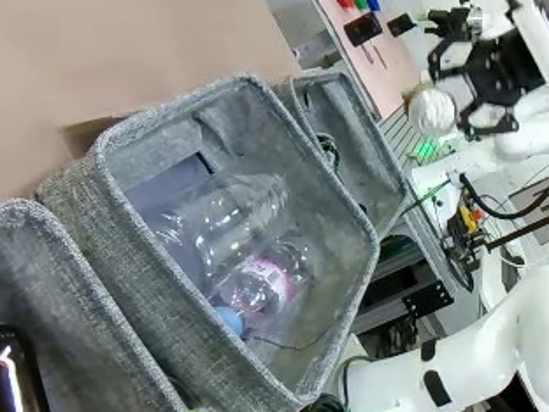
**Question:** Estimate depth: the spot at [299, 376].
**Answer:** 462 mm

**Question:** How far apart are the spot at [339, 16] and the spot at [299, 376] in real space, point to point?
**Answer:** 1718 mm

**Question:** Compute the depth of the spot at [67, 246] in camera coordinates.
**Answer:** 323 mm

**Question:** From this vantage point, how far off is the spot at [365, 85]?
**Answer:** 1999 mm

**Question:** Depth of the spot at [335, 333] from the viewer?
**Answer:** 491 mm

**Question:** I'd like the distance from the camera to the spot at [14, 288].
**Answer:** 333 mm

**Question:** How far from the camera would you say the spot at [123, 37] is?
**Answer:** 615 mm

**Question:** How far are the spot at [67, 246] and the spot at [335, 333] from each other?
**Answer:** 243 mm

